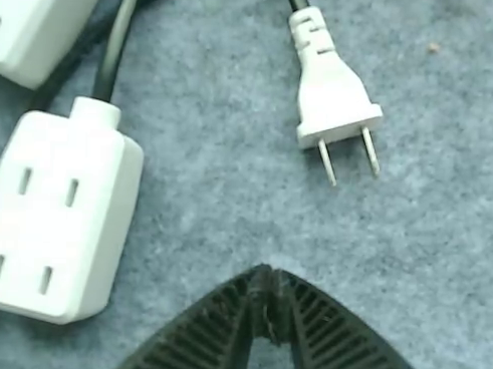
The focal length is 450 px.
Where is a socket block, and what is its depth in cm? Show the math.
Position in the image: (55, 218)
Opposite edges: (27, 315), (90, 98)
Span in pixels = sqrt((90 - 27)^2 + (315 - 98)^2) = 226 px
Actual span ≈ 5.7 cm
Depth = focal length * actual span / span in pixels = 450 * 5.7 / 226 = 11.3 cm
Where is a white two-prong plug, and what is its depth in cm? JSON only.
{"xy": [333, 103], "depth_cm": 12.3}
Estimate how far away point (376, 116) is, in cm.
12.1
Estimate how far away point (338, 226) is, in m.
0.13
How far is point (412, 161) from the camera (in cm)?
13.4
